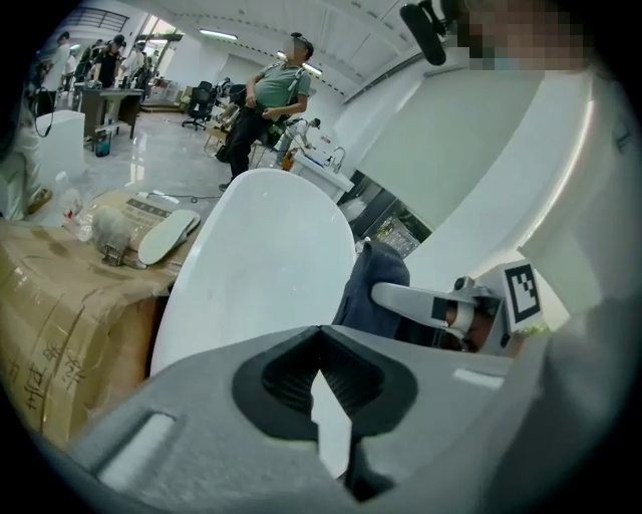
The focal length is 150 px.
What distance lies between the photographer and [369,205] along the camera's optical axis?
48.43 inches

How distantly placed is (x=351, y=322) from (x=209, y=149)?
3277mm

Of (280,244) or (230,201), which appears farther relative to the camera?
(280,244)

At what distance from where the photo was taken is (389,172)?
1.056 metres

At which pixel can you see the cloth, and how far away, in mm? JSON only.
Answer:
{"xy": [381, 266], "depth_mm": 157}

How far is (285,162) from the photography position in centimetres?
280.6

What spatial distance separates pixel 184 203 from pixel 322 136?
2215 millimetres

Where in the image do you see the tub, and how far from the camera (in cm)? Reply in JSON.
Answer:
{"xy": [251, 271], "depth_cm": 87.4}

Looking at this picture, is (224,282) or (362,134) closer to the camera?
(224,282)

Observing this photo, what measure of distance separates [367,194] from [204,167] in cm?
215.6

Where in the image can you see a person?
[270, 90]

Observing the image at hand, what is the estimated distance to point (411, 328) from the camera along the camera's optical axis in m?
0.146

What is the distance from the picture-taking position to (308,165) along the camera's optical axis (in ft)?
3.291

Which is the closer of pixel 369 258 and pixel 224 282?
pixel 369 258

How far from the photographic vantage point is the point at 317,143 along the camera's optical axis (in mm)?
2183

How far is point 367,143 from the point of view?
4.836 feet

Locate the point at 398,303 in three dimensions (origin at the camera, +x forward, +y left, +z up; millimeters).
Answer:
(135, -76, -47)

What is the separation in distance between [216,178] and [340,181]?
158.2 cm

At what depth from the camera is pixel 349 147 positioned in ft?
5.081

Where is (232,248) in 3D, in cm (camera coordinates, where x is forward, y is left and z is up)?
(68.9, 43.8, 3.6)
